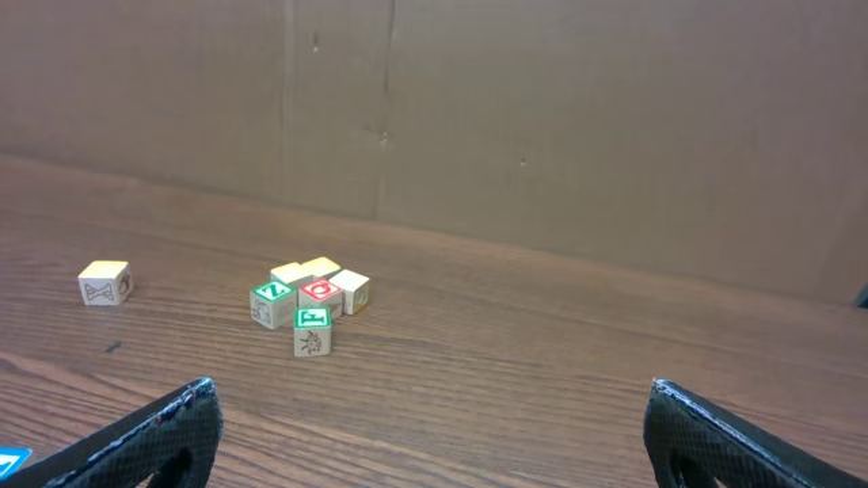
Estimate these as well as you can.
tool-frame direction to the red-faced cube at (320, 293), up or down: down
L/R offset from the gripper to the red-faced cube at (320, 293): left: 103mm
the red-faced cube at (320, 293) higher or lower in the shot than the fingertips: higher
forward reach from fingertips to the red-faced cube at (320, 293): 279mm
